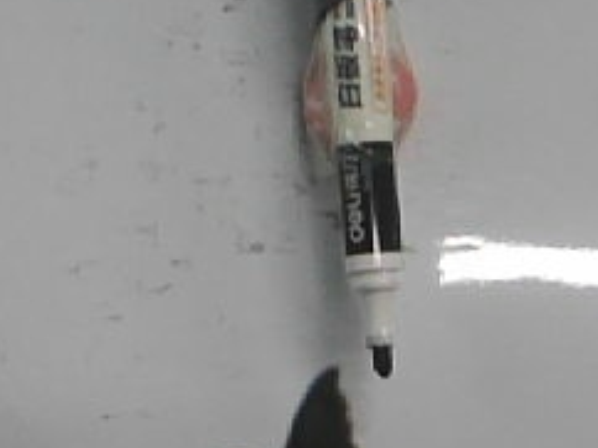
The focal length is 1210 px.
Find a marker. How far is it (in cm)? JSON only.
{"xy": [359, 124], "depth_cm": 29.8}
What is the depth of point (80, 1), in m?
0.331
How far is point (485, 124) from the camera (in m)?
0.323
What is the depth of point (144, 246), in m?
0.326
